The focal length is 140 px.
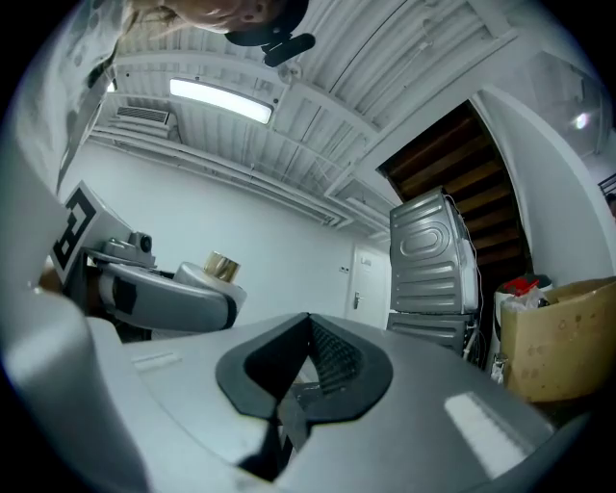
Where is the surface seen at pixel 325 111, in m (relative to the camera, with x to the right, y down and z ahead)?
(0.155, -1.366, 1.178)

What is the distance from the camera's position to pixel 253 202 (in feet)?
7.038

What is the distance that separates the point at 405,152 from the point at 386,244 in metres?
2.340

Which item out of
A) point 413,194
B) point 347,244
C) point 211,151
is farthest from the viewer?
point 347,244

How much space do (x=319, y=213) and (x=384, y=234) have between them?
1.385m

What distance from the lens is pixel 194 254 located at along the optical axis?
1.612m

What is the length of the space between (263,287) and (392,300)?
1.598m

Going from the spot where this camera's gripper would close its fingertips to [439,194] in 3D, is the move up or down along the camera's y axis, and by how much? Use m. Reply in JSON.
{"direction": "up", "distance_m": 0.396}

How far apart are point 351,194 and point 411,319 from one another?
1.956 metres

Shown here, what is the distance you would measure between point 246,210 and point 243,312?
1462 millimetres

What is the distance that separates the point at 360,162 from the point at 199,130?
7.302 ft

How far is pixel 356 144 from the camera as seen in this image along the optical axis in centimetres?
147.9

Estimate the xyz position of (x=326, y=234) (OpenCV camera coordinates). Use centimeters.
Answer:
(28.9, -17.0, 258.7)

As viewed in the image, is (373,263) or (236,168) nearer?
(236,168)

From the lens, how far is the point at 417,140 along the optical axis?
3.838 feet

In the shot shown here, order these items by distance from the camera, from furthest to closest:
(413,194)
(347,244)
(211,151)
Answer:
(347,244) > (211,151) > (413,194)

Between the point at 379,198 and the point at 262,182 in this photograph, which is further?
the point at 379,198

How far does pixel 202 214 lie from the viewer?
5.796 ft

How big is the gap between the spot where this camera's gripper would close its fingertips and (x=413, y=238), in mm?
1075

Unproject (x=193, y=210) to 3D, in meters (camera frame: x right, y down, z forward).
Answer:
(-1.673, -0.481, 1.721)

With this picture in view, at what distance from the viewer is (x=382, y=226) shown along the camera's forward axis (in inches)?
94.99

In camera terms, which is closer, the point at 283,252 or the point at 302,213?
the point at 283,252

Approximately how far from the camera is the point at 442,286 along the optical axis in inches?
24.85

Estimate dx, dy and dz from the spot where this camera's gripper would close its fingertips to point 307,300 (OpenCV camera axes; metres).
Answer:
(-0.042, 0.820, 2.022)

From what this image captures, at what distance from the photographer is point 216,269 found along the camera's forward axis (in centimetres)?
11.2

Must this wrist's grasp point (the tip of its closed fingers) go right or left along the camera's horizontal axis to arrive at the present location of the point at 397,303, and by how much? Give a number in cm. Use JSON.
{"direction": "right", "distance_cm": 58.9}

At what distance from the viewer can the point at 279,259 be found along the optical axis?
2.106 metres
